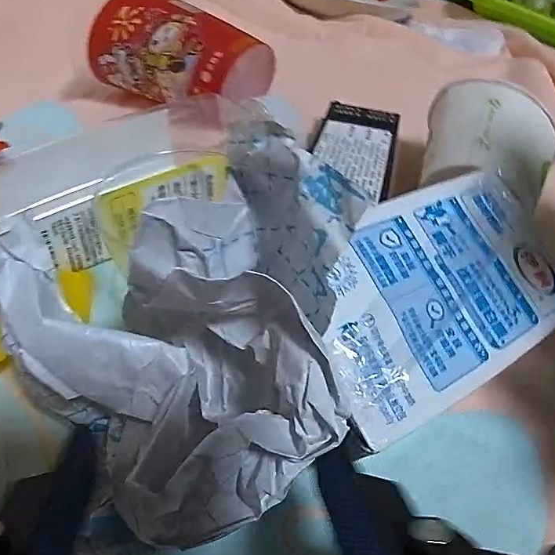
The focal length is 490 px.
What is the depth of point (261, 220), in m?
0.099
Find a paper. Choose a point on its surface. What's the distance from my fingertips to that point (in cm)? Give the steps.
Where the fingertips would meet: at (205, 439), depth ≈ 13.1 cm
Paper: at (217, 393), depth ≈ 10.2 cm
Forward = object depth - fingertip depth = 10.2 - 13.1 = -2.9 cm
Right of the fingertips ≈ 0.3 cm
Down from the fingertips ≈ -1.8 cm
Distance = √(forward² + right² + down²) = √((-2.9)² + 0.3² + (-1.8)²) = 3.4 cm
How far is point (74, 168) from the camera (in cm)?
20.2
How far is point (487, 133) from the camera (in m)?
0.175
